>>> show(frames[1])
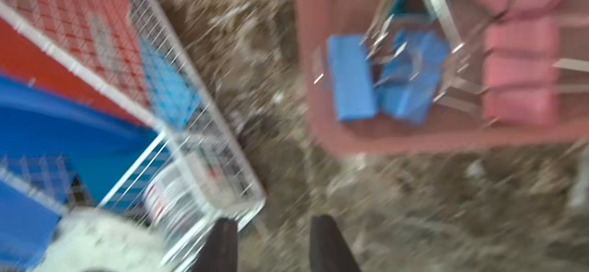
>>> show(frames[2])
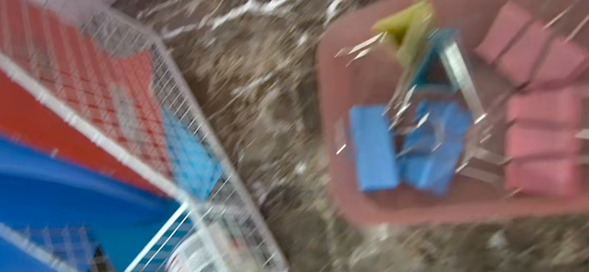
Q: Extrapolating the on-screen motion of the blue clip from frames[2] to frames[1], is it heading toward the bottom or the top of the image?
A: The top.
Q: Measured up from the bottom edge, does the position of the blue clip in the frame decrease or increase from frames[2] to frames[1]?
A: Increase.
